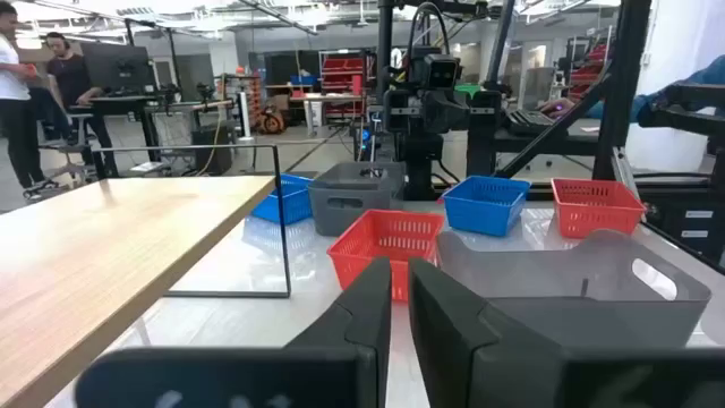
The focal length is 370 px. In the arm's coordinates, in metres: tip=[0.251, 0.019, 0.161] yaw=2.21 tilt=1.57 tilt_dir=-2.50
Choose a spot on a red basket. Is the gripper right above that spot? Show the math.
Red basket: at (393, 234)
Where the gripper would land: (400, 397)
Error right in the image ≈ 0.023 m
Error up in the image ≈ 0.404 m
Image right, in the arm's axes = (cos(yaw), sin(yaw)) = (cos(2.21), sin(2.21)) = (-0.597, 0.803)
Image up, in the arm's axes = (-sin(yaw), cos(yaw)) = (-0.803, -0.597)
Move = error right × image right + error up × image up = 0.023 × (-0.597, 0.803) + 0.404 × (-0.803, -0.597) = (-0.338, -0.223) m
Target = tip + move = (0.251, 0.019) + (-0.338, -0.223) = (-0.087, -0.204) m
Length of the move = √((-0.338)² + (-0.223)²) = 0.405 m
Lined up (within 0.02 m)? 0.405 ≥ 0.02, so no
